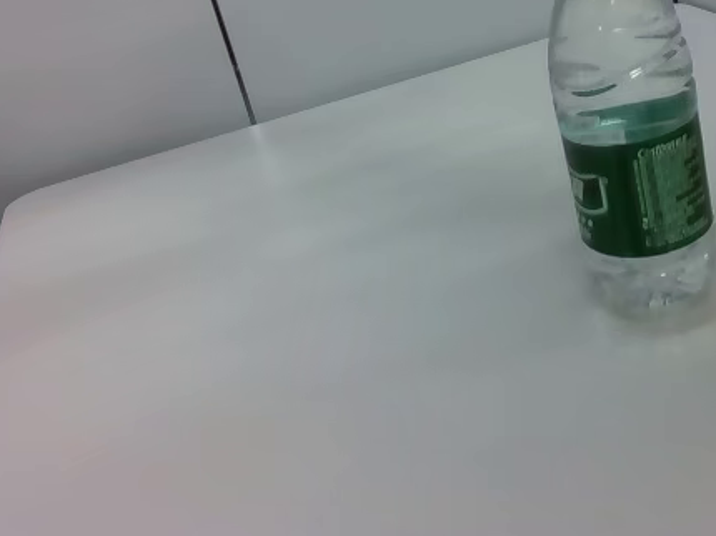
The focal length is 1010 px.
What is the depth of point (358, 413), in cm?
43.3
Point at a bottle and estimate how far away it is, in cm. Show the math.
Pixel: (618, 60)
Endpoints: (557, 113), (695, 90)
Size in pixels = sqrt((695 - 557)^2 + (113 - 90)^2) = 140 px
Real size ≈ 5.7 cm
Distance = focal length * real size / size in pixels = 1010 * 5.7 / 140 = 41.1 cm
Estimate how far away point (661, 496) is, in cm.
35.5
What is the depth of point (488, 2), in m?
0.876
